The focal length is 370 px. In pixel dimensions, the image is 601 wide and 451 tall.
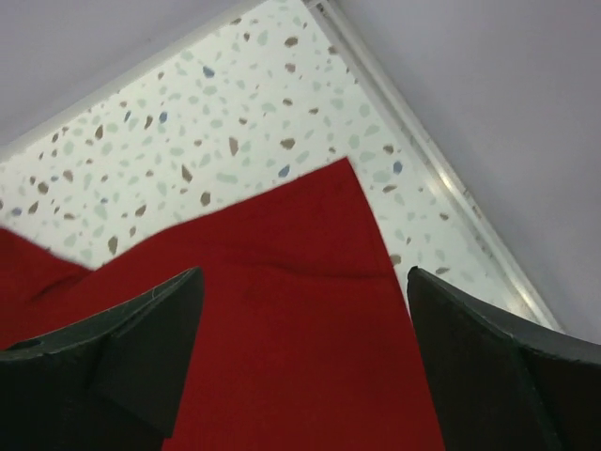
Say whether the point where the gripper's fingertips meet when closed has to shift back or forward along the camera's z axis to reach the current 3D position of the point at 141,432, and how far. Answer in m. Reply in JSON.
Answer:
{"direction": "back", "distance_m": 0.056}

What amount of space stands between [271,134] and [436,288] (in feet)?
1.357

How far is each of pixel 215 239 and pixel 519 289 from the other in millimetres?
380

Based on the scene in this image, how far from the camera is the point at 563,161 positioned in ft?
1.022

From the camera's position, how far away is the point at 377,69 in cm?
50.2

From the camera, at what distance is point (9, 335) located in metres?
0.482

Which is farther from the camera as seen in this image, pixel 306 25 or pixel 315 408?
pixel 306 25

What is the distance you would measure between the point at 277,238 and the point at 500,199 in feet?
0.896

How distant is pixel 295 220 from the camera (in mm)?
472

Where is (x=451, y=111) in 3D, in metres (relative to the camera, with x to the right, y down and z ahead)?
(0.168, -0.141, 0.431)

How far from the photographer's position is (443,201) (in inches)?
18.24

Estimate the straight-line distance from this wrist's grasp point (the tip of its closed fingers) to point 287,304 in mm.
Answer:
315

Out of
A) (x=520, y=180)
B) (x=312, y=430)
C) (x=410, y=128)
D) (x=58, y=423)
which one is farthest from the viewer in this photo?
(x=410, y=128)

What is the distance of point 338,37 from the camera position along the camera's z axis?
513 mm

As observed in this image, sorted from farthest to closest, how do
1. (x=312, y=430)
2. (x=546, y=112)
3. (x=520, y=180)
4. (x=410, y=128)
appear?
(x=410, y=128)
(x=312, y=430)
(x=520, y=180)
(x=546, y=112)

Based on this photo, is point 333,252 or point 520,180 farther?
point 333,252

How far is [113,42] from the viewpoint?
498mm

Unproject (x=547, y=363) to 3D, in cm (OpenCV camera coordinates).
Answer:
(4.1, 2.3, 6.3)

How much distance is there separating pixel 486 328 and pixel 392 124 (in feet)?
1.427

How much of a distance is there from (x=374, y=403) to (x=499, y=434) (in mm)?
390

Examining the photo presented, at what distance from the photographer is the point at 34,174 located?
1.704ft

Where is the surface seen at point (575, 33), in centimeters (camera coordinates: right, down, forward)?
(17.7, -13.1, 24.2)

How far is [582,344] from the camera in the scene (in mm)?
75

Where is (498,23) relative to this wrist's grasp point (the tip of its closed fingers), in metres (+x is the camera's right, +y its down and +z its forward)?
(0.155, -0.186, 0.145)

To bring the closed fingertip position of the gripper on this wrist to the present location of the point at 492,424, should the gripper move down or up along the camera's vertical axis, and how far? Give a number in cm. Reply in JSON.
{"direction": "down", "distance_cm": 2.5}

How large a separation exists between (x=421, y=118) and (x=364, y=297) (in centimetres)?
24.4

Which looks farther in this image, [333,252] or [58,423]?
[333,252]
